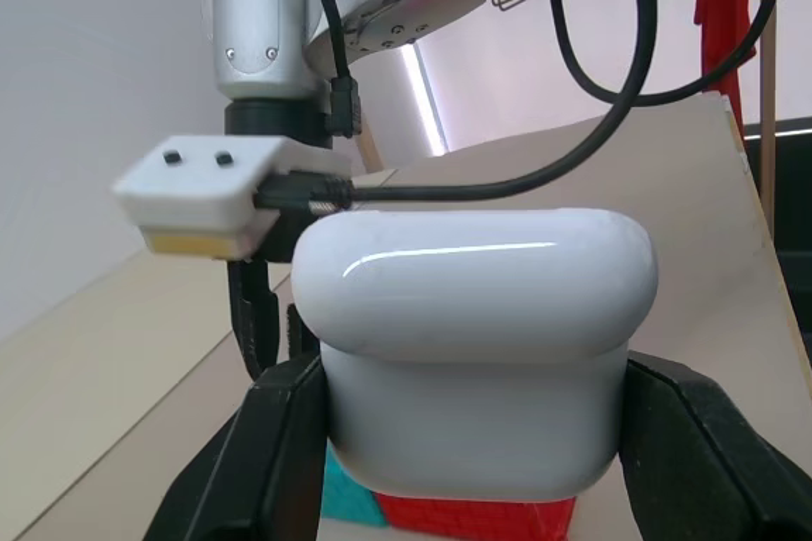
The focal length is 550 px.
Could you tell me the width of the small glossy white case? Tell me briefly.
Around 48 millimeters across.
How far from the camera would you say the small glossy white case is? Tell me briefly.
75 millimeters, roughly.
